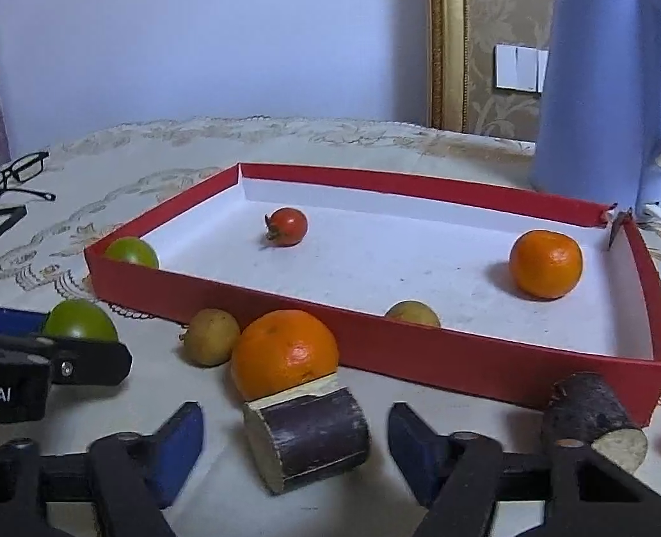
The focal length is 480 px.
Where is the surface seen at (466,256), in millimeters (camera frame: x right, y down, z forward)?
(90, -9, 310)

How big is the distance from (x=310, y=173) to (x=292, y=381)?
0.245 metres

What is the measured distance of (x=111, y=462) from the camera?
7.5cm

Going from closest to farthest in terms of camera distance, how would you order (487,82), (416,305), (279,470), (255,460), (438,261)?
1. (279,470)
2. (255,460)
3. (416,305)
4. (438,261)
5. (487,82)

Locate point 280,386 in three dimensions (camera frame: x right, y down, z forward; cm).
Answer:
(-1.8, 4.4, 17.4)

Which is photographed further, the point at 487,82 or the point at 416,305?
the point at 487,82

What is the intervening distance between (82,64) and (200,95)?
0.362 metres

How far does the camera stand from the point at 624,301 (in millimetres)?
246

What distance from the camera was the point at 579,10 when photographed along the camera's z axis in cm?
34.0

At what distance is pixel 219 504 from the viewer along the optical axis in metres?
0.149

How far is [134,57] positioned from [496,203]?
3.441 feet

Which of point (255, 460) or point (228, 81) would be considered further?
point (228, 81)

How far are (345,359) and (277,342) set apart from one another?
0.139 ft

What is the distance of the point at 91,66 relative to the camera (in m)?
1.065

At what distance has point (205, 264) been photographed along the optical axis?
30.9cm

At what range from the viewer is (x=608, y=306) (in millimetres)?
251

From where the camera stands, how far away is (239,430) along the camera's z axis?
18.1cm

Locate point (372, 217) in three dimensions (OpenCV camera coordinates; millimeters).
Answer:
(32, -40, 369)

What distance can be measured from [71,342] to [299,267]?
163mm

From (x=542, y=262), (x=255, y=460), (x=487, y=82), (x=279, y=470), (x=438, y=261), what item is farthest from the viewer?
(x=487, y=82)

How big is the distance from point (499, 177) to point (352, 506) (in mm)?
413

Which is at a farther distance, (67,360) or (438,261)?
(438,261)

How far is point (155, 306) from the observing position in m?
0.251
